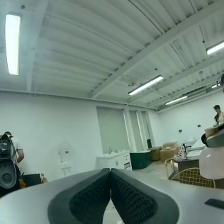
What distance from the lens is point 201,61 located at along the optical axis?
253.7 cm

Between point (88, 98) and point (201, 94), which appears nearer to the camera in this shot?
point (88, 98)

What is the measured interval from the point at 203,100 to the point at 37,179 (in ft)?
23.317

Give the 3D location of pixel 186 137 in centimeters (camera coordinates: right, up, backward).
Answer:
(385.6, -131.4, -484.3)

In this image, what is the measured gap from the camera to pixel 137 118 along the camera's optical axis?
16.692 ft

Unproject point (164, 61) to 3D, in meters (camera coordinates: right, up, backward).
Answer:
(1.371, 1.323, -2.510)

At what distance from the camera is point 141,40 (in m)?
1.805

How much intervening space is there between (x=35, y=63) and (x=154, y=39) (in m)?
2.416

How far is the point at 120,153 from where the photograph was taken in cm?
322.6

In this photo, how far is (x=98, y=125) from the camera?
3593 millimetres

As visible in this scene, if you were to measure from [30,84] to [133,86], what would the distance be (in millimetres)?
3075

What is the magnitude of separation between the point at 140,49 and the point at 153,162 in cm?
402.9

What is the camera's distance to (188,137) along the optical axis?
4.800 m

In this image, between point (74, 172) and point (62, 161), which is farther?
point (74, 172)

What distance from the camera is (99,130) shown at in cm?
357.7

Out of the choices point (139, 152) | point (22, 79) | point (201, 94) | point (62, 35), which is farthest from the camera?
point (201, 94)

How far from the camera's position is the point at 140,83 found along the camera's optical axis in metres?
3.543

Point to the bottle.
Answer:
(216, 163)
